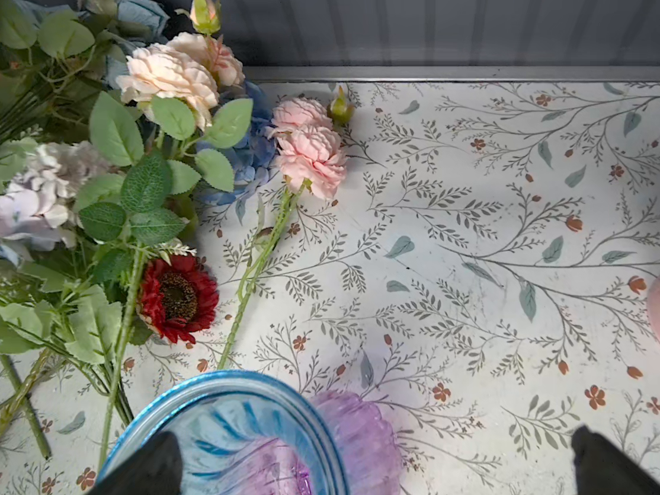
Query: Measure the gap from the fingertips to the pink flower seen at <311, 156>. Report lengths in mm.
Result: The fingertips are 308 millimetres from the pink flower seen at <311, 156>.
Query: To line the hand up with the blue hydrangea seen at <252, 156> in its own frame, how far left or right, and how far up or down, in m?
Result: The alignment correction needed for the blue hydrangea seen at <252, 156> in gripper coordinates is 0.131 metres left and 0.040 metres down.
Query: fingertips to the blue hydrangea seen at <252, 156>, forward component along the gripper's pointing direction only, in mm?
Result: Looks like 353 millimetres.
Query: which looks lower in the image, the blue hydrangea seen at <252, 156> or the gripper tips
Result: In the image, the gripper tips appear lower than the blue hydrangea seen at <252, 156>.
